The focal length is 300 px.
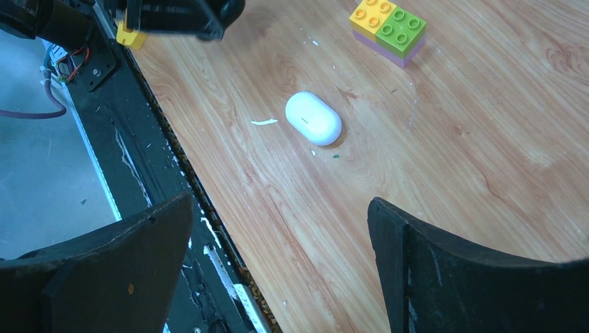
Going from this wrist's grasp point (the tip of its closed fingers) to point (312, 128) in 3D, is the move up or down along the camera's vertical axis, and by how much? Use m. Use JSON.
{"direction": "up", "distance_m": 0.054}

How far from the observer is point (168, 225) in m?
0.119

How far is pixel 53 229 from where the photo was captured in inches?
17.92

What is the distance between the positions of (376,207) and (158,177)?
340 millimetres

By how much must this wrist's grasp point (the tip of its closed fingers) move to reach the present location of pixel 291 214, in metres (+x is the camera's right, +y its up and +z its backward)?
(0.006, -0.036, -0.175)

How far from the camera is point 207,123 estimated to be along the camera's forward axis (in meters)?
0.376

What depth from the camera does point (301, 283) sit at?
312 mm

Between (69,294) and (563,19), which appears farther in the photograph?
(563,19)

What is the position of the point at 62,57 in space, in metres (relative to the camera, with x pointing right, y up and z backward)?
(-0.379, 0.177, -0.489)

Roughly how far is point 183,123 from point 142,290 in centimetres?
32.1

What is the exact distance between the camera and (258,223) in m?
0.337

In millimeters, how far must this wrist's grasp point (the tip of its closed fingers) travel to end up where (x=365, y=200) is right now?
170

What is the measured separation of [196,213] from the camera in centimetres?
36.9

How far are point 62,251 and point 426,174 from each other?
0.276 m

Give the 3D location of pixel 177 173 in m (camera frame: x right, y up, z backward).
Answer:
(-0.148, -0.011, -0.385)

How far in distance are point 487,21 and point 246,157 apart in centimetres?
27.9

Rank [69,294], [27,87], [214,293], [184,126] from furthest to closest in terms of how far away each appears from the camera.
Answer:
[27,87] → [184,126] → [214,293] → [69,294]

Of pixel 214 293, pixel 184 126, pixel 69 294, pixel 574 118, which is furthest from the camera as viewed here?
pixel 184 126

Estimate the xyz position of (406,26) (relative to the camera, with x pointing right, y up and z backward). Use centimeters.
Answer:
(10.3, 12.3, -26.4)

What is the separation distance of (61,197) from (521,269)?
56.8 centimetres

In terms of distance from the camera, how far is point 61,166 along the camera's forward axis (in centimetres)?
46.4

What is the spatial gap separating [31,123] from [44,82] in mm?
74

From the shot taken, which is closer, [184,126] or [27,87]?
[184,126]

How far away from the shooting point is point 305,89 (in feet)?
1.097

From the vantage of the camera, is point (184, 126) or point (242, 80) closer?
point (242, 80)

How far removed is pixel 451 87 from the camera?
28.1cm

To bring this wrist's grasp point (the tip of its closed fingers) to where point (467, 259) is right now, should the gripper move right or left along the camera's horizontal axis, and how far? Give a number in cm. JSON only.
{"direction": "right", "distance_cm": 4.6}
